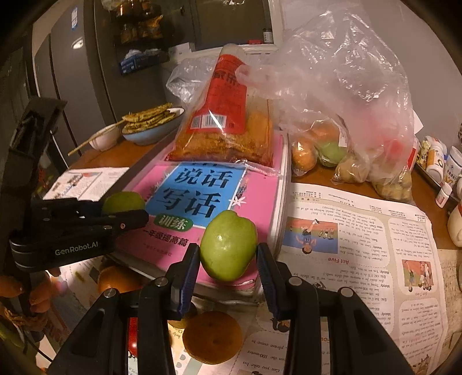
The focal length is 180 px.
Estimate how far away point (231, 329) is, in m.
0.09
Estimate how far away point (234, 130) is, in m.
0.23
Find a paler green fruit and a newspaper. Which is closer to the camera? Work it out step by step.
Paler green fruit: at (228, 244), depth ≈ 10.4 cm
Newspaper: at (89, 184), depth ≈ 30.8 cm
Comparison: 10.4 < 30.8
Closer: paler green fruit
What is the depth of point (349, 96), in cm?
14.2
